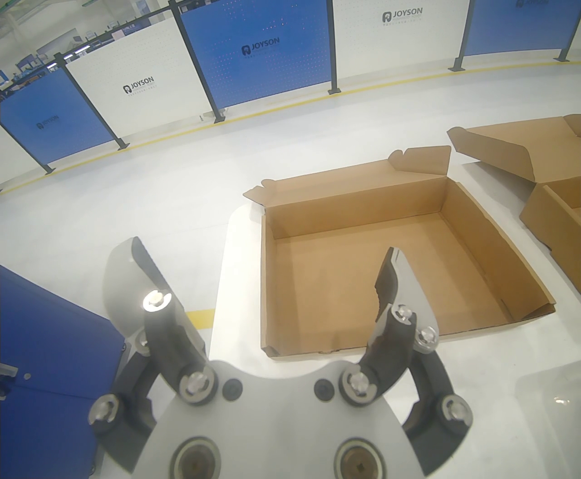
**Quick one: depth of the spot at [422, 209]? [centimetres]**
37.5

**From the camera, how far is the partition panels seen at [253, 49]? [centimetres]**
224.8

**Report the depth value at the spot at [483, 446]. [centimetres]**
18.8

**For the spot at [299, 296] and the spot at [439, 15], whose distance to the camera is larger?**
spot at [439, 15]

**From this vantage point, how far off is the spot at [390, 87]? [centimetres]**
240.5

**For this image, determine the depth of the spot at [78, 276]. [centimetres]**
152.0

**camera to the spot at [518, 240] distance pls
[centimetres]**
31.4

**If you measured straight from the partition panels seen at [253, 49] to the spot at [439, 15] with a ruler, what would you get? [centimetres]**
198.6

